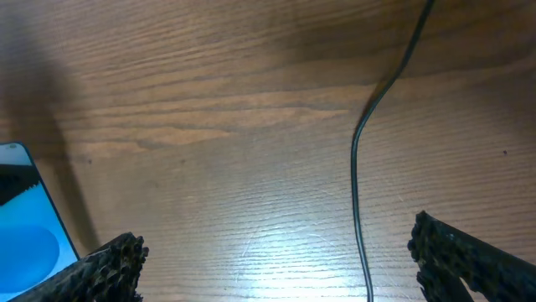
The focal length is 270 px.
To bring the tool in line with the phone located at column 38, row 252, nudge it left.
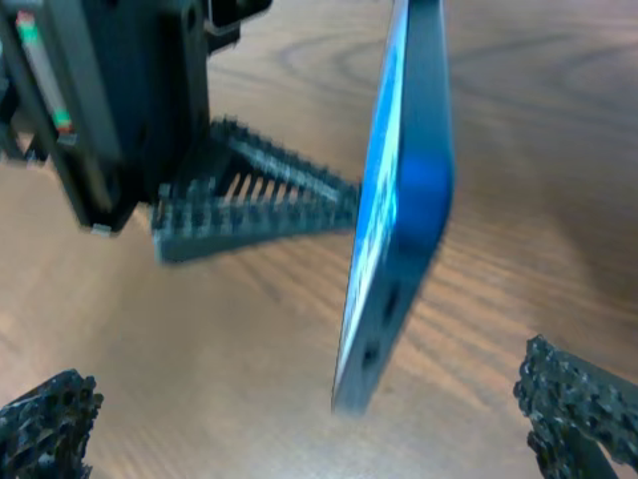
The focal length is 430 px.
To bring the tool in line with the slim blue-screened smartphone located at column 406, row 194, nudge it right.
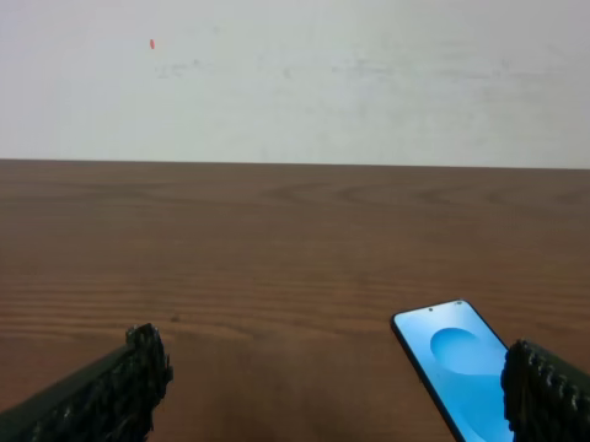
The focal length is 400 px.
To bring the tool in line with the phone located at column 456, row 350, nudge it right.
